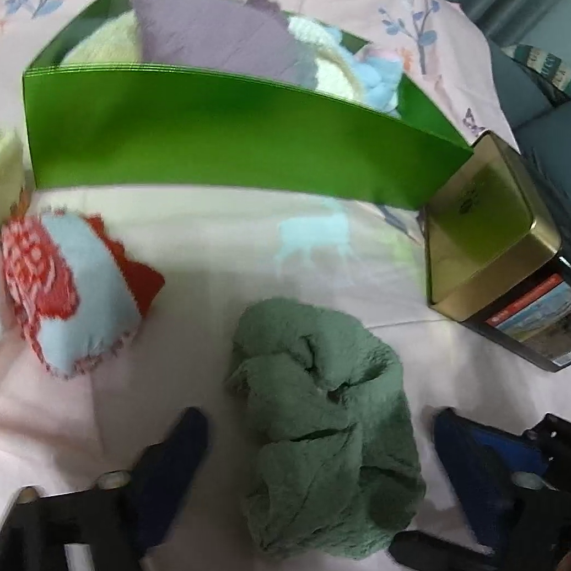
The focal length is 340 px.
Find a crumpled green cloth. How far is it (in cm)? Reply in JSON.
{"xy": [324, 426], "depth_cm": 11.0}
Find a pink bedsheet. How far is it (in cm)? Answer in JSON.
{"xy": [215, 251], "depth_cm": 15.5}
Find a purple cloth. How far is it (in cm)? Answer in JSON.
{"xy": [215, 36], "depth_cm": 12.9}
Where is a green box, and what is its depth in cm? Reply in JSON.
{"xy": [242, 130], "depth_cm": 14.3}
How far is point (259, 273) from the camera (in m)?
0.161
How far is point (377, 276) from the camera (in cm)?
19.7
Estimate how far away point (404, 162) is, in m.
0.197
